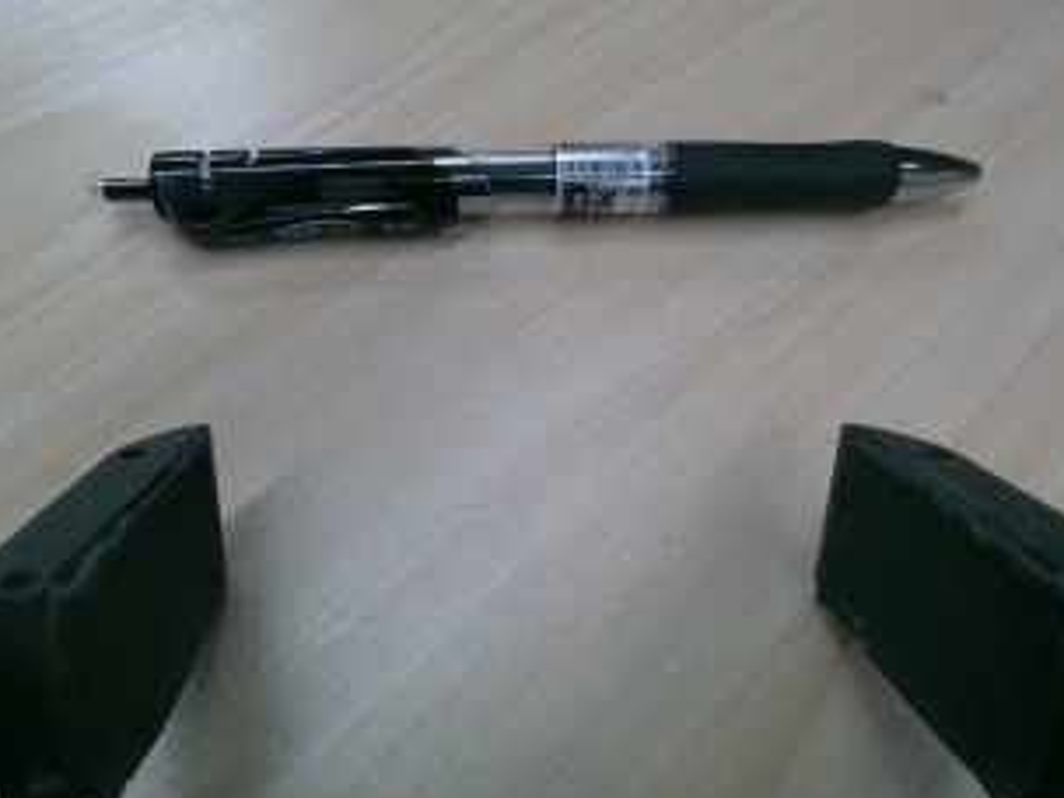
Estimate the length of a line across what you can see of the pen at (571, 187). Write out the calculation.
True size ≈ 15.0 cm
Edges: (110, 202), (981, 174)
Size in pixels = √((981 - 110)² + (202 - 174)²) = 871 px
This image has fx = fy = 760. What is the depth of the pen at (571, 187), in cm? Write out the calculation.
Distance = focal length · true size / size in pixels = 760 · 15.0 / 871 = 13.1 cm
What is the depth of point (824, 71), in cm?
15.3
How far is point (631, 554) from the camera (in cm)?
10.5
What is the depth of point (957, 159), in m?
0.130
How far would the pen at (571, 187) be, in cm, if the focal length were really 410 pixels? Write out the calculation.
Distance = focal length · true size / size in pixels = 410 · 15.0 / 871 = 7.1 cm
